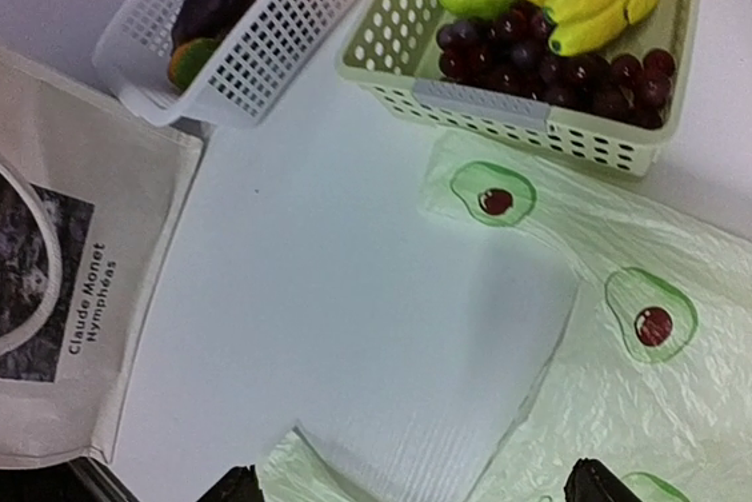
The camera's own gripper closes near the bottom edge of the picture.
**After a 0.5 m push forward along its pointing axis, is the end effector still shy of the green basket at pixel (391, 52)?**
no

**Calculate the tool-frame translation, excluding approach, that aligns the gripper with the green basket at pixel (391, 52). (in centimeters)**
In the tool frame, pointing the fingers straight at the green basket at pixel (391, 52) calls for a shift of 1.4 cm left and 8.5 cm up.

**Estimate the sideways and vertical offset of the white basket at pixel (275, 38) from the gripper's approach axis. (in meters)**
It's 0.111 m left and 0.102 m up in the gripper's frame.

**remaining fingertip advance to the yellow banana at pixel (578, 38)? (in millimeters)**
That'd be 193 mm.

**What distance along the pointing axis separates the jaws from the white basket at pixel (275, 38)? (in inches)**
That'd be 12.7 in.

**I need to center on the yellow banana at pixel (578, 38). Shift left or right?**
It's right for the yellow banana at pixel (578, 38).

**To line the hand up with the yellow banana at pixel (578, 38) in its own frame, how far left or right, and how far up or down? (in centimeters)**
Go 9.3 cm right and 9.9 cm up.

